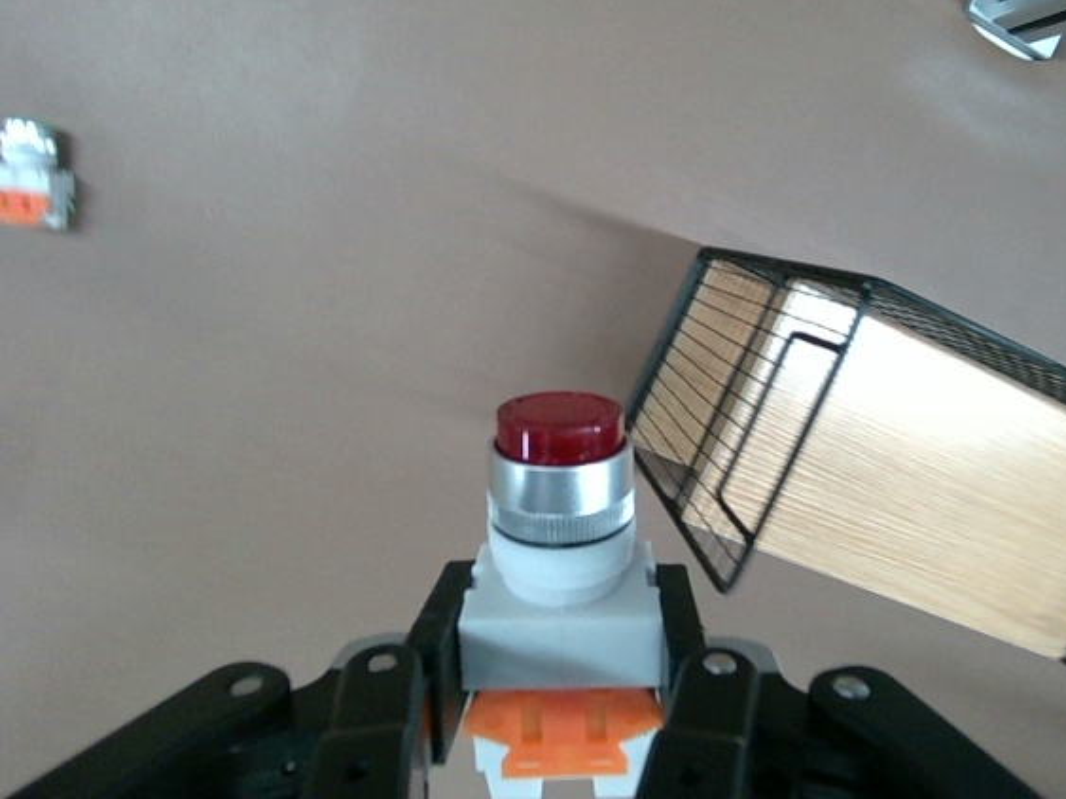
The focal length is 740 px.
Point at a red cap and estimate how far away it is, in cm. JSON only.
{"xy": [544, 428], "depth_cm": 12.7}
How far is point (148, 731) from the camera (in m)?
0.097
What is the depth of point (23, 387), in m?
0.494
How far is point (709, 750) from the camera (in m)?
0.088
